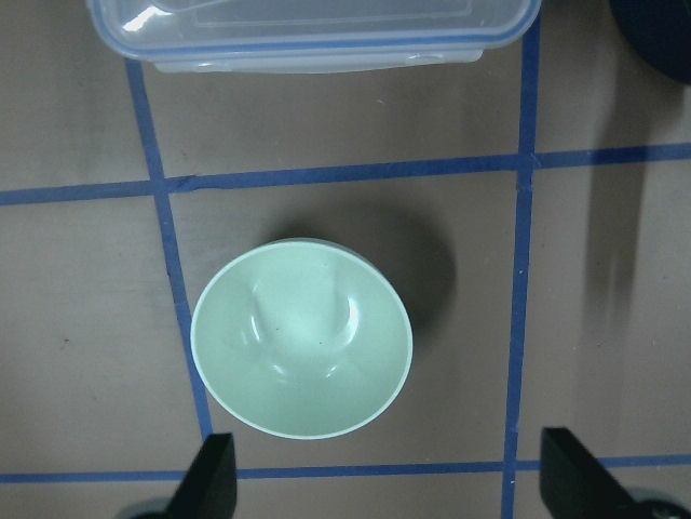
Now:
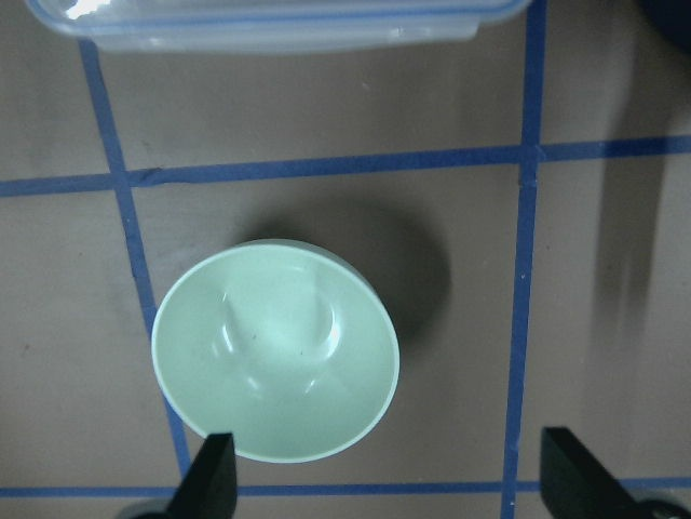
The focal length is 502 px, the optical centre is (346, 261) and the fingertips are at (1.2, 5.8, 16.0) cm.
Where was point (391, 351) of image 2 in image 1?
[405, 339]
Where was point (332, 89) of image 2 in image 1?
[351, 104]
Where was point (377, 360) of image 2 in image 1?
[391, 348]
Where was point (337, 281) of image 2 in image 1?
[355, 276]
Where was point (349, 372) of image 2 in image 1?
[365, 359]
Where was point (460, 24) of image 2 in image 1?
[468, 50]
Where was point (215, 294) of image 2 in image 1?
[245, 289]
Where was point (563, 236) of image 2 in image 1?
[556, 235]
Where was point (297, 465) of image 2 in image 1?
[317, 442]
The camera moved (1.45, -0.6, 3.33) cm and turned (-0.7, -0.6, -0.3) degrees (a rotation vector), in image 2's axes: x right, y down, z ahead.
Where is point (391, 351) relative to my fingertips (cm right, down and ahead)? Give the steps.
In image 1: (405, 339)
Lens distortion: small
Without the rotation = (405, 339) rotated by (0.7, 0.6, 0.3) degrees = (410, 333)
Parallax in x = 410 - 391 = 19 px
Pixels from centre = 410 - 346 = 64 px
Depth = (focal length * move right - pixels from centre * move ahead) / parallax = (502 * 1.45 - 64 * 3.33) / 19 = (727.9 - 213.12) / 19 = 514.78 / 19 = 27.1 cm
Right of the camera = (x - centre x) * depth / focal length = (391 - 346) * 27.1 / 502 = 2.4 cm
Down from the camera = (y - centre y) * depth / focal length = (351 - 261) * 27.1 / 502 = 4.9 cm
From the fingertips = (right, down, depth) - fingertips = (2.4, 4.9, 27.1) - (1.2, 5.8, 16.0) = (1.2, -0.9, 11.1) cm
Would closing now pinch that exact spot? no
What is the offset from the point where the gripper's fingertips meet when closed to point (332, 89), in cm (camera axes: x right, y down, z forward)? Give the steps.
In image 1: (351, 104)
Lens distortion: small
Without the rotation = (351, 104) rotated by (0.7, 0.6, 0.3) degrees = (357, 97)
Parallax in x = 357 - 332 = 25 px
Pixels from centre = 357 - 346 = 11 px
Depth = (focal length * move right - pixels from centre * move ahead) / parallax = (502 * 1.45 - 11 * 3.33) / 25 = (727.9 - 36.63) / 25 = 691.27 / 25 = 27.7 cm
Right of the camera = (x - centre x) * depth / focal length = (332 - 346) * 27.7 / 502 = -0.8 cm
Down from the camera = (y - centre y) * depth / focal length = (89 - 261) * 27.7 / 502 = -9.5 cm
From the fingertips = (right, down, depth) - fingertips = (-0.8, -9.5, 27.7) - (1.2, 5.8, 16.0) = (-2.0, -15.3, 11.7) cm
Would closing now pinch that exact spot? no
